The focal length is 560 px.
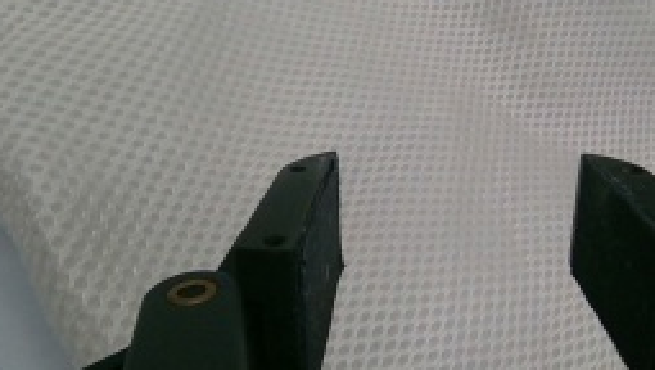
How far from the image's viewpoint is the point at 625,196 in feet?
0.27

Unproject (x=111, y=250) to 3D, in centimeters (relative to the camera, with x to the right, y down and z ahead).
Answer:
(-6.0, 1.8, 16.6)

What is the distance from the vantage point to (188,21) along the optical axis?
0.20 metres

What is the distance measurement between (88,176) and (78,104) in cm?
2.5

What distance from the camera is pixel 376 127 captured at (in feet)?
0.66

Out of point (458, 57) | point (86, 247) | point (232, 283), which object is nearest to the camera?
point (232, 283)

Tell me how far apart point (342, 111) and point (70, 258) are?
9.7 cm

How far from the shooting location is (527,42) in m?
0.23

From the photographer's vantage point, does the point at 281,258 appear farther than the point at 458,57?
No

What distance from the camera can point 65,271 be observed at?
16.1 cm

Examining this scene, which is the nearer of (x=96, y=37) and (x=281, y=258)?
(x=281, y=258)

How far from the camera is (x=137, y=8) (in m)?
0.20

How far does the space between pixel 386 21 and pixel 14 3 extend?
0.13 meters

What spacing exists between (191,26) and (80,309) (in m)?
0.10

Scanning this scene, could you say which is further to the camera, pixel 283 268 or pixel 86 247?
pixel 86 247

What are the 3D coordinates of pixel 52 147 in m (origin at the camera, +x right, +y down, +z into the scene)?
(-0.078, -0.011, 0.173)

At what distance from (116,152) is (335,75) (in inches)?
3.11

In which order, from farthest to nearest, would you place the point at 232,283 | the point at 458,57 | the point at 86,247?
the point at 458,57
the point at 86,247
the point at 232,283

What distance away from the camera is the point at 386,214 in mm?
187

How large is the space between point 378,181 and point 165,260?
72mm

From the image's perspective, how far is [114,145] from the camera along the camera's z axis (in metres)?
0.18

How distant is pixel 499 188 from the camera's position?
0.20 metres

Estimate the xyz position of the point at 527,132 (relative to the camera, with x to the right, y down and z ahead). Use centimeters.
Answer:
(8.1, -2.1, 21.6)
